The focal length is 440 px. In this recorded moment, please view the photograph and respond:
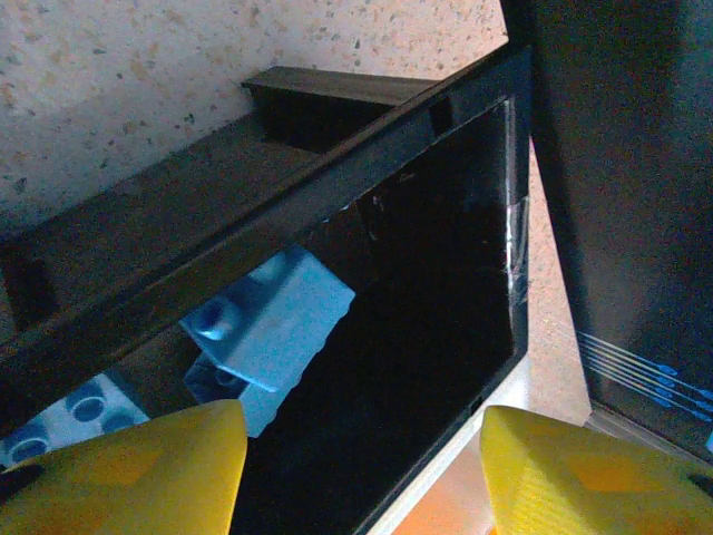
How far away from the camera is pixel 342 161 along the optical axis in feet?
0.258

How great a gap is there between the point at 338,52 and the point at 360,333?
4.58 inches

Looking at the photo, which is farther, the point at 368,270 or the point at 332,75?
the point at 368,270

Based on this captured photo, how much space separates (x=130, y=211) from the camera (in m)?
0.110

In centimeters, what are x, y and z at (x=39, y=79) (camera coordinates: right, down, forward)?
(-7.9, -4.7, 10.7)

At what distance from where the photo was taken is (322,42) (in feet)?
0.505

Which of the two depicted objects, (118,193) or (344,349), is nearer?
(118,193)

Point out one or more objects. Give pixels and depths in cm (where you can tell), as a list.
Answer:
- black bin (334, 167): 7.8 cm
- blue brick (273, 324)

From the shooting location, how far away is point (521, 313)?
15.5 centimetres

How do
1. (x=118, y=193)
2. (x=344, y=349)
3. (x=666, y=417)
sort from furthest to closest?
(x=666, y=417) > (x=344, y=349) > (x=118, y=193)

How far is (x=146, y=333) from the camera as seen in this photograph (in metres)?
0.067

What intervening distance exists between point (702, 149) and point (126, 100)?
27.7 centimetres

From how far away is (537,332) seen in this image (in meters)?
0.402

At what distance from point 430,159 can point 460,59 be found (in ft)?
0.323

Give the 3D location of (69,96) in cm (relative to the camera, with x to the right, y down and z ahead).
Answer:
(-7.5, -4.5, 11.2)

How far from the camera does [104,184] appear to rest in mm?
125

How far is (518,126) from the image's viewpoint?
108 millimetres

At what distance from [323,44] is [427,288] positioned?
101 millimetres
